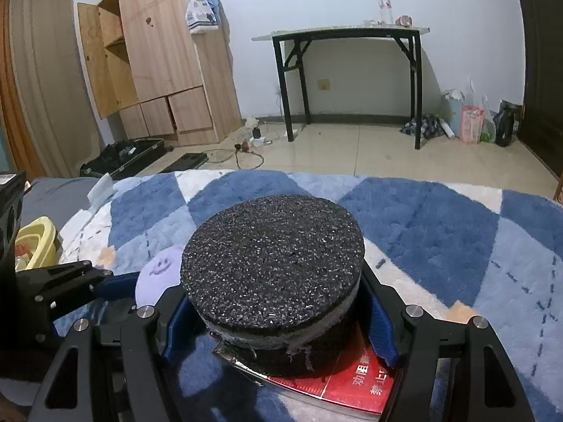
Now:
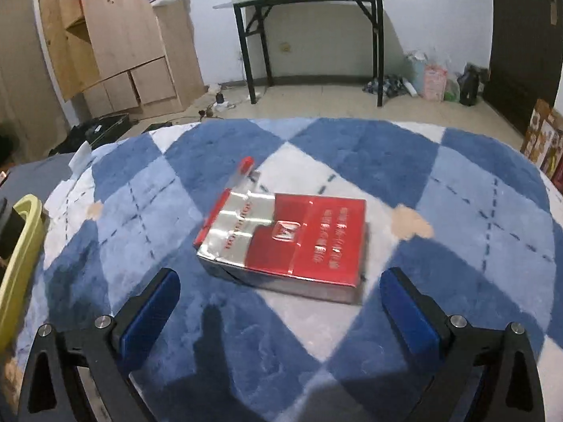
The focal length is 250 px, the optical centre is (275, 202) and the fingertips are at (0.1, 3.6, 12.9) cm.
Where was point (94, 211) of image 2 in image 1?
[107, 257]
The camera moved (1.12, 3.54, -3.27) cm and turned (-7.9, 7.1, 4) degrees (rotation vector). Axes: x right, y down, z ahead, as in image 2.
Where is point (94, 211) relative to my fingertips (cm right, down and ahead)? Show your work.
Same point in image 1: (107, 257)
Lens distortion: too large to triangulate
Depth ≈ 23.5 cm
Right of the camera ≈ -20.9 cm
Down from the camera ≈ 1.0 cm
From the fingertips = (right, down, depth) - fingertips = (-20.9, 1.0, 23.5) - (0.1, 3.6, 12.9) = (-21.0, -2.6, 10.6) cm
Between the fingers? no
